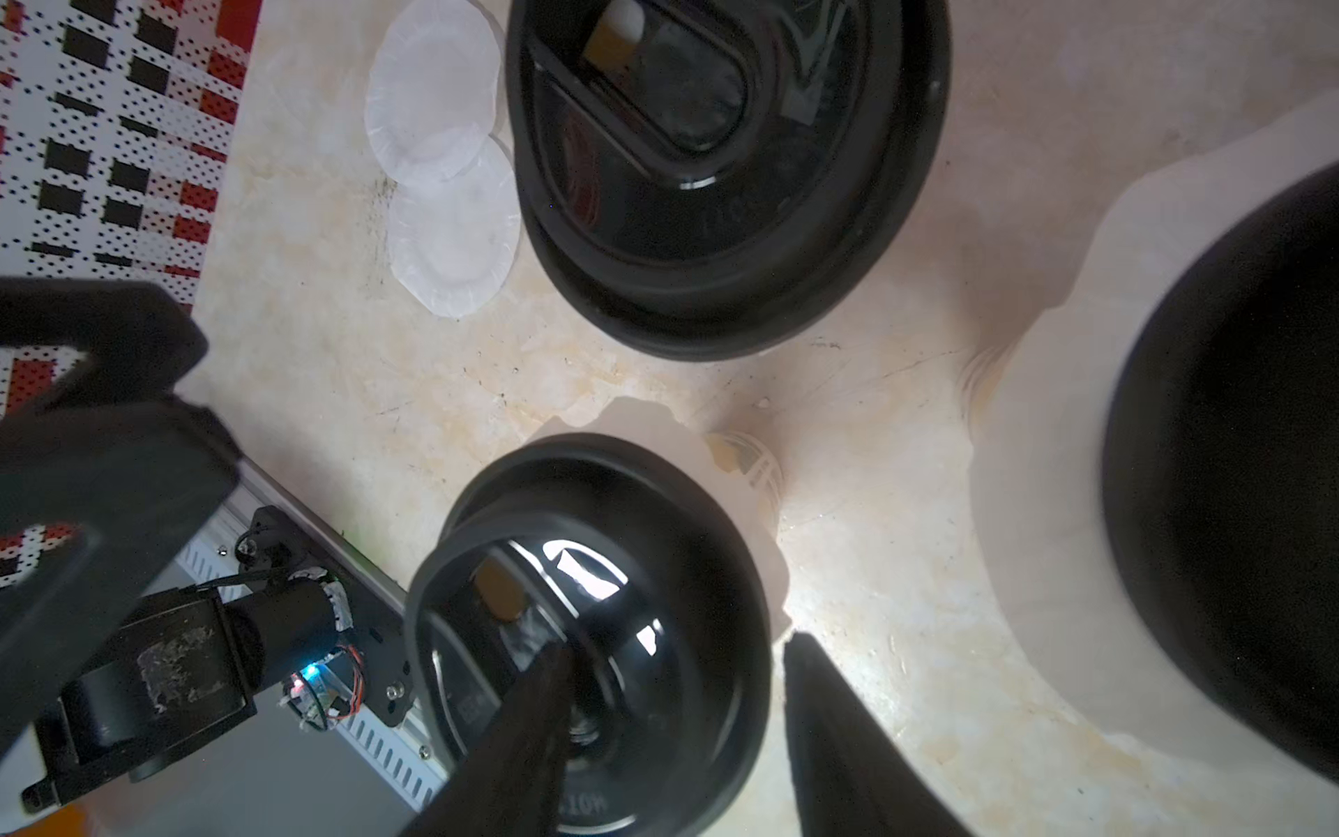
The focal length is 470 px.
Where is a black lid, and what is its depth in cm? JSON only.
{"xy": [722, 169], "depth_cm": 8.4}
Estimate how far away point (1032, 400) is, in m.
0.087
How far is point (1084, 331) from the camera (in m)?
0.084
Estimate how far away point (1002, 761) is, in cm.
23.8
